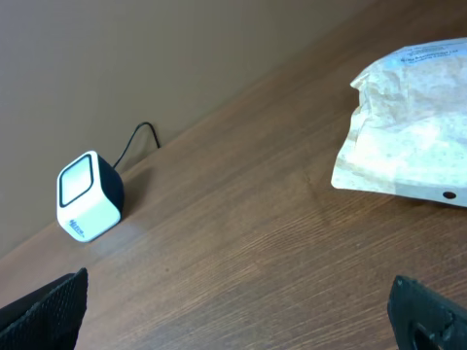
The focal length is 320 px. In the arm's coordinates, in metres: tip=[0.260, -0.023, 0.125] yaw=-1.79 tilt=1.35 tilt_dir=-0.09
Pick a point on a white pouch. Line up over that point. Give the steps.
White pouch: pixel (449, 144)
Spot straight below the gripper: below the image
Error right in the image ≈ 0.110 m
Error up in the image ≈ 0.136 m
Image right, in the arm's axes = (cos(yaw), sin(yaw)) = (cos(-1.79), sin(-1.79)) = (-0.217, -0.976)
Image up, in the arm's axes = (-sin(yaw), cos(yaw)) = (0.976, -0.217)
Move = error right × image right + error up × image up = 0.110 × (-0.217, -0.976) + 0.136 × (0.976, -0.217) = (0.109, -0.137) m
New position = tip + move = (0.260, -0.023) + (0.109, -0.137) = (0.369, -0.160) m
Distance to move = √(0.109² + (-0.137)²) = 0.175 m
Lined up before moving (within 0.02 m)? 0.175 ≥ 0.02, so no
